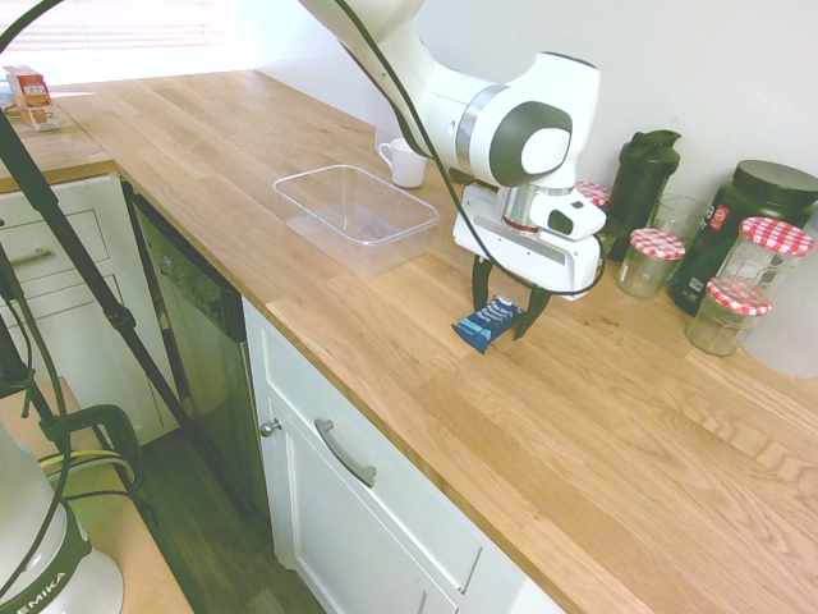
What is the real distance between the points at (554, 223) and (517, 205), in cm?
4.8
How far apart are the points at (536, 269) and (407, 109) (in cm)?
24.5
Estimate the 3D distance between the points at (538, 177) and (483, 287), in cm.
22.6
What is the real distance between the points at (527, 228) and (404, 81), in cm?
22.2
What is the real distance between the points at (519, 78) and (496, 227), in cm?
19.4
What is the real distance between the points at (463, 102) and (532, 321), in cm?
29.5
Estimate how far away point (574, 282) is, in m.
0.581
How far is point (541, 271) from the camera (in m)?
0.612
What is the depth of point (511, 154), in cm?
47.1
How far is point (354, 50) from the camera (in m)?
0.431
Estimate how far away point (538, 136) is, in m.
0.474
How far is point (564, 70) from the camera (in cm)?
49.6
